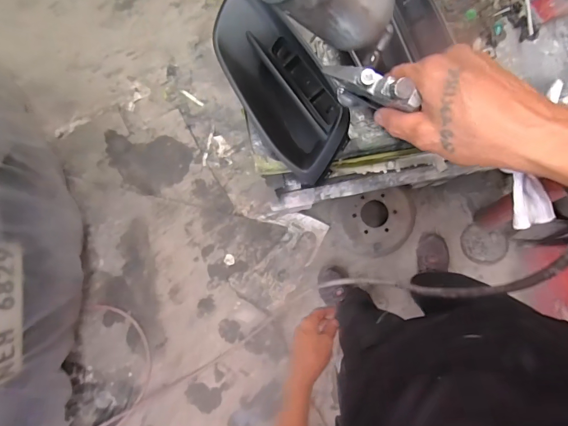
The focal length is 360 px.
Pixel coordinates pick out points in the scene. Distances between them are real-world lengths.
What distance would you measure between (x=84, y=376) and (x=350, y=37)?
5.137 ft

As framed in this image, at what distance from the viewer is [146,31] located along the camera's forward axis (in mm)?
1409

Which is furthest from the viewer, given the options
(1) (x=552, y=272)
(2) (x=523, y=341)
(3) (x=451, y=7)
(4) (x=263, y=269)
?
(4) (x=263, y=269)

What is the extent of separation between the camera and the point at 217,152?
4.486 feet

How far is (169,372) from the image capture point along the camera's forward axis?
1354 millimetres

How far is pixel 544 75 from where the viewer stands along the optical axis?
536 millimetres

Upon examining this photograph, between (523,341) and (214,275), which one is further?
(214,275)

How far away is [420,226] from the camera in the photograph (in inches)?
50.58

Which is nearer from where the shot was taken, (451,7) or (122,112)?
(451,7)

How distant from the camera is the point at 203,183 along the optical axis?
4.489 feet

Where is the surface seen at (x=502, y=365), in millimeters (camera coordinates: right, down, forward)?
(180, 125, 295)

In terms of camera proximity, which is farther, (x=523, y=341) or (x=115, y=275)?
(x=115, y=275)

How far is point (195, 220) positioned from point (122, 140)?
0.444m

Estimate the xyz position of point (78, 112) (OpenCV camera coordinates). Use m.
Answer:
(-0.827, -0.403, 1.429)

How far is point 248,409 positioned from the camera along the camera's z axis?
1.314 metres

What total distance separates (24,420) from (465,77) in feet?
4.431

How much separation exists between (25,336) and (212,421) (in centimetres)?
69.1

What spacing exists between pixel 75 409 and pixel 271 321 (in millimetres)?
832

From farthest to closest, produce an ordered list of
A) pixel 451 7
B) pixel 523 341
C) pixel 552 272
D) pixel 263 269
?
pixel 263 269 → pixel 451 7 → pixel 552 272 → pixel 523 341

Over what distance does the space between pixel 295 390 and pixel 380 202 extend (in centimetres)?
85.5

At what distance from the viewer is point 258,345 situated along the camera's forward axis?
4.308ft

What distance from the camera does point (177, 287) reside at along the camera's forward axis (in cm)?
136.4

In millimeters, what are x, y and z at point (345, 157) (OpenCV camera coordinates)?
(101, -91, 577)
